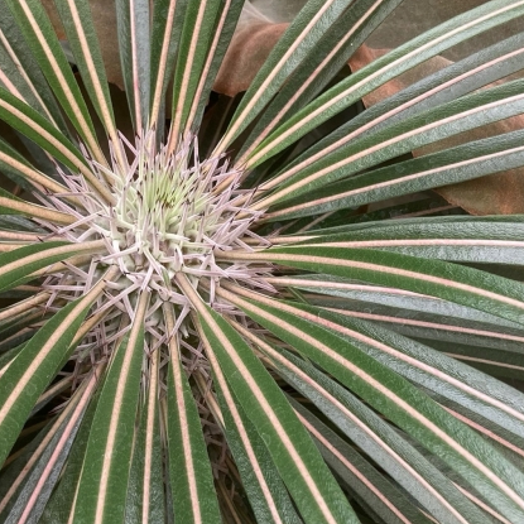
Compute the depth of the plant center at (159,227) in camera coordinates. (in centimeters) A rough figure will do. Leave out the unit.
55
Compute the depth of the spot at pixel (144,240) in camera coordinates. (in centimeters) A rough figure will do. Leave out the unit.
54
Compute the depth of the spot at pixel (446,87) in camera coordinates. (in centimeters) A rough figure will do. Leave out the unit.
58
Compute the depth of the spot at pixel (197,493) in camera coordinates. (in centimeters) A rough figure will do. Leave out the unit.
50
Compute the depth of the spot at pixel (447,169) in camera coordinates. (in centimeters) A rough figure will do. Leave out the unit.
56
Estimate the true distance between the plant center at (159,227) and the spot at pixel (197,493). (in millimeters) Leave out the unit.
117
